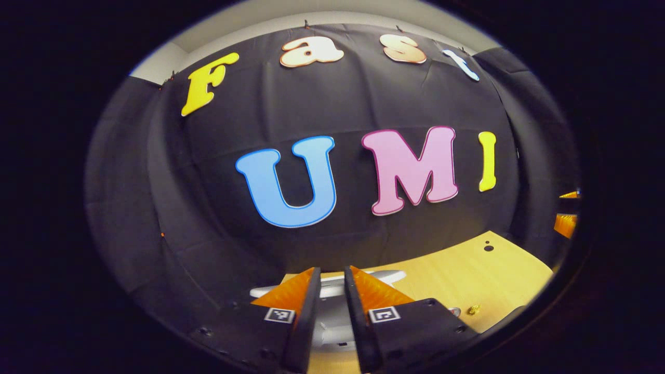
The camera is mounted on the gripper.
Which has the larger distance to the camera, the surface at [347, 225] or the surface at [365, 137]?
The surface at [347, 225].

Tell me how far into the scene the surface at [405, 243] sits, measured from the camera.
23.7 inches.

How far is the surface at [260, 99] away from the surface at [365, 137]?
15.2 inches.

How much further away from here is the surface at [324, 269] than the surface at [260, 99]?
7.9 inches.

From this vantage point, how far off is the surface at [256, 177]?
20.2 inches.

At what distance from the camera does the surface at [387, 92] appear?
17.2 inches.

